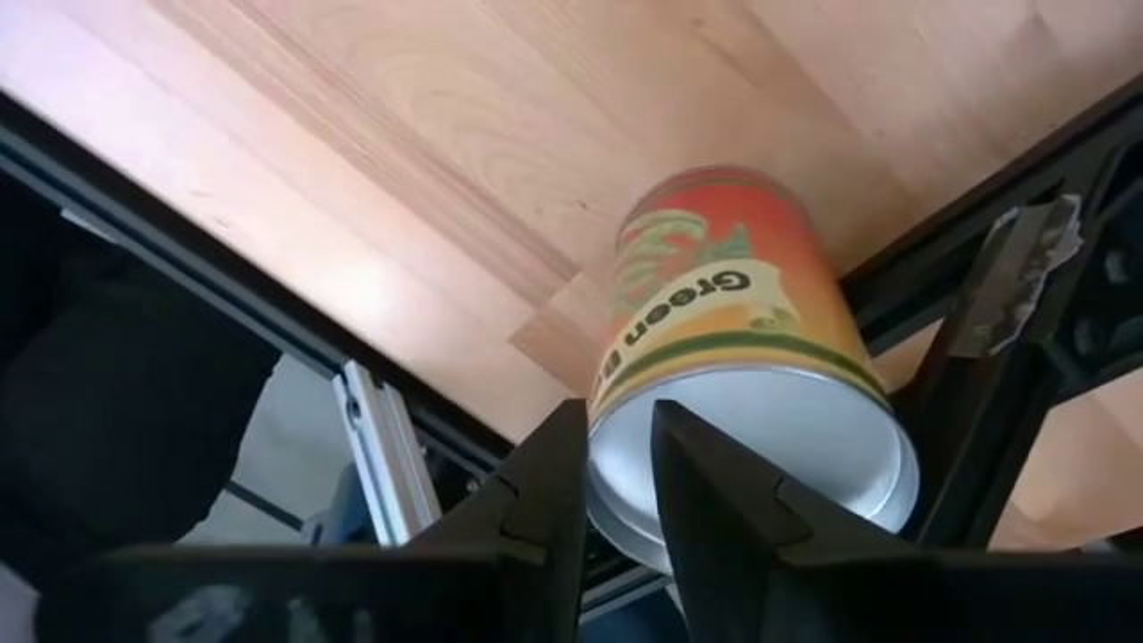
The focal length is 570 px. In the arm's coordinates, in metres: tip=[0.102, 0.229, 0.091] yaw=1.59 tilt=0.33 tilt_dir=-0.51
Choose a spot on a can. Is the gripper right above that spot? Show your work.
Can: at (736, 338)
Spot straight below the gripper: (634, 342)
Offset right in the image ≈ 0.020 m
Offset up in the image ≈ 0.011 m
Image right, in the arm's axes = (cos(yaw), sin(yaw)) = (cos(1.59), sin(1.59)) = (-0.019, 1.000)
Image up, in the arm's axes = (-sin(yaw), cos(yaw)) = (-1.000, -0.019)
Move = offset right * image right + offset up * image up = 0.020 * (-0.019, 1.000) + 0.011 * (-1.000, -0.019) = (-0.011, 0.020) m
New position = tip + move = (0.102, 0.229) + (-0.011, 0.020) = (0.091, 0.249) m
Length of the move = sqrt((-0.011)^2 + 0.020^2) = 0.023 m
Lined up (within 0.02 m)? 0.023 >= 0.02, so no
